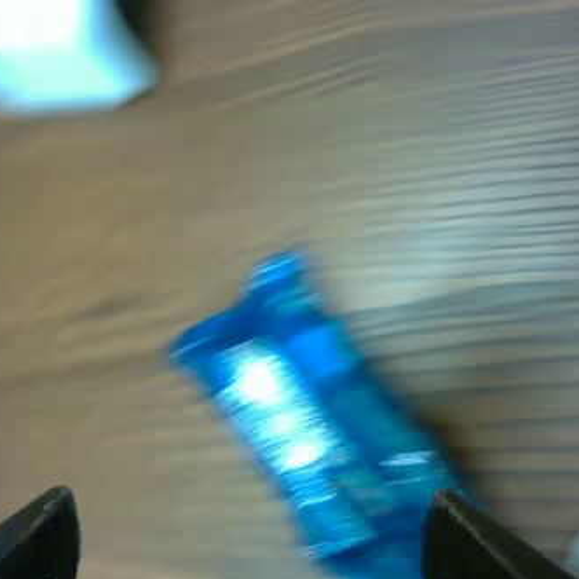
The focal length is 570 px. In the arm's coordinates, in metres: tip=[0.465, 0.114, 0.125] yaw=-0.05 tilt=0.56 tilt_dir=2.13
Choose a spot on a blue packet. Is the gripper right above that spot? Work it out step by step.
Blue packet: at (354, 464)
Where the gripper would land: (355, 416)
Offset right in the picture ≈ 0.001 m
Offset up in the picture ≈ -0.016 m
Picture right, in the arm's axes = (cos(yaw), sin(yaw)) = (cos(-0.05), sin(-0.05)) = (0.999, -0.050)
Picture up, in the arm's axes = (-sin(yaw), cos(yaw)) = (0.050, 0.999)
Move = offset right × picture right + offset up × picture up = 0.001 × (0.999, -0.050) + (-0.016) × (0.050, 0.999) = (0.000, -0.016) m
Goal = tip + move = (0.465, 0.114) + (0.000, -0.016) = (0.465, 0.098) m
Distance to move = √(0.000² + (-0.016)²) = 0.016 m
Lined up (within 0.02 m)? 0.016 < 0.02, so yes
